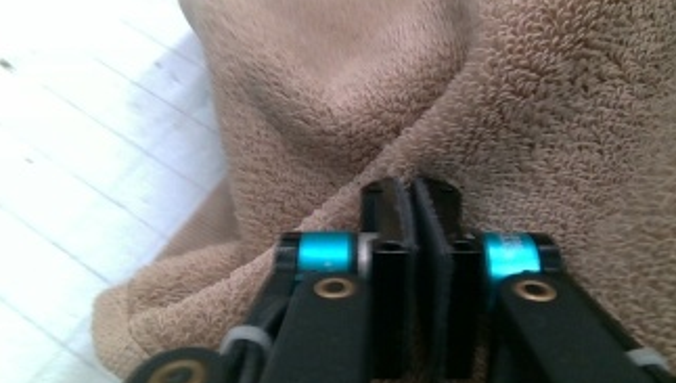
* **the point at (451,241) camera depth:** 8.1 cm.
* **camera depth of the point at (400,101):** 11.1 cm.
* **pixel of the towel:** (597,101)
